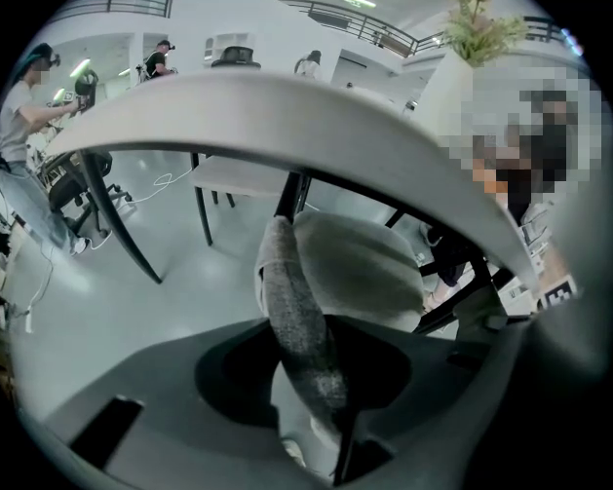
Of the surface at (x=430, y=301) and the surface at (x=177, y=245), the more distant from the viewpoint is the surface at (x=430, y=301).
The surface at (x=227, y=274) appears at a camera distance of 69.6 centimetres.
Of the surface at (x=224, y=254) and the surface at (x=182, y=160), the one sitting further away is the surface at (x=182, y=160).
